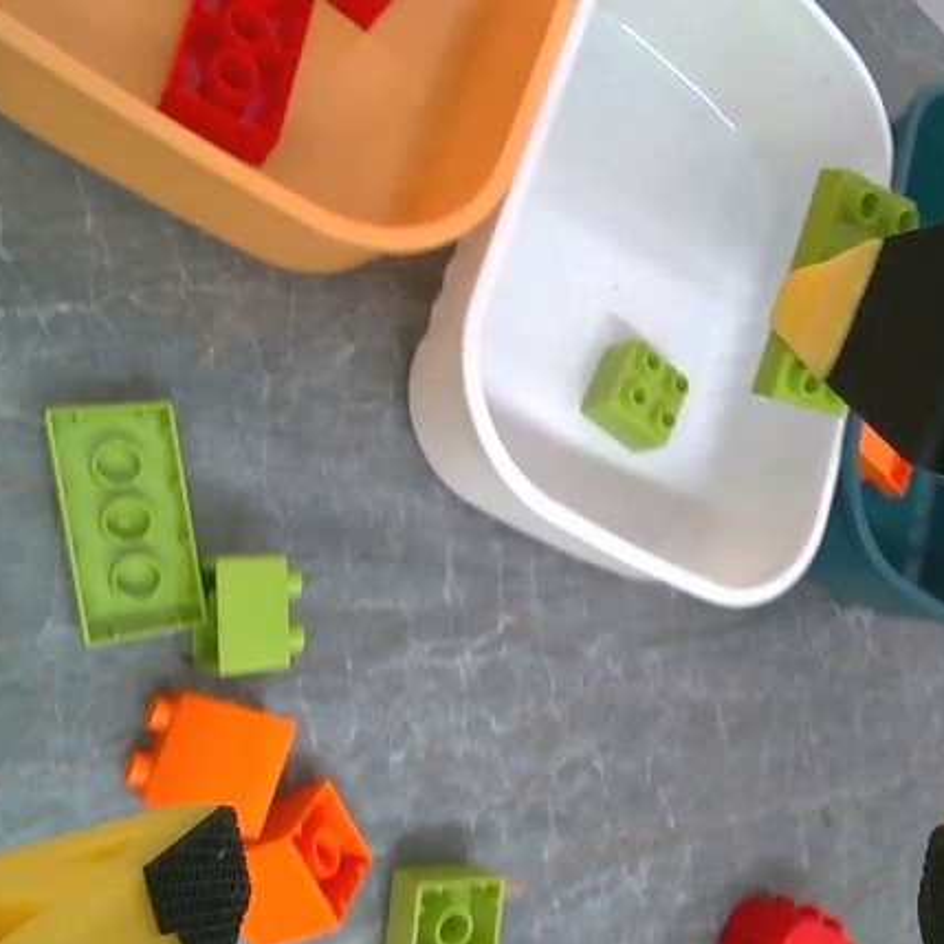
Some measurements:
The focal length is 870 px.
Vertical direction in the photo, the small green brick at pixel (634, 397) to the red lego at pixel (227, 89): up.
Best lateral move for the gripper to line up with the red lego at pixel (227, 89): left.
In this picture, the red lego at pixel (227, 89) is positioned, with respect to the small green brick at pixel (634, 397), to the left.
